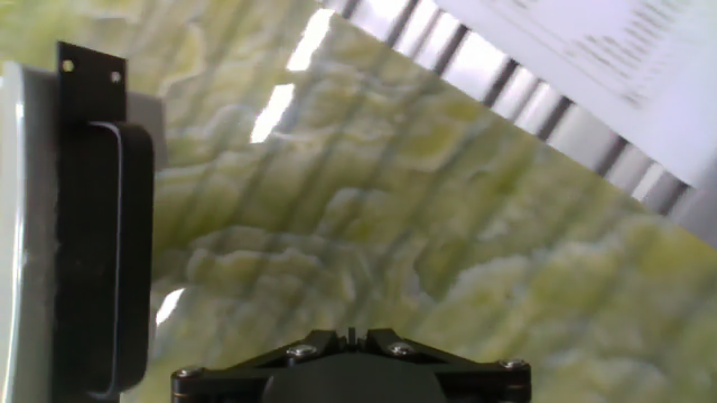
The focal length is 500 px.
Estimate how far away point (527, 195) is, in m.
0.318
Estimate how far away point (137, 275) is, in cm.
23.8
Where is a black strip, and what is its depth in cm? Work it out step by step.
Pixel: (551, 123)
Opposite edges: (540, 139), (568, 99)
Size in pixels = √((568 − 540)² + (139 − 99)²) = 49 px
True size ≈ 2.9 cm
Distance from the camera = focal length × true size / size in pixels = 500 × 2.9 / 49 = 29.6 cm
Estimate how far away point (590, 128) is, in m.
0.306
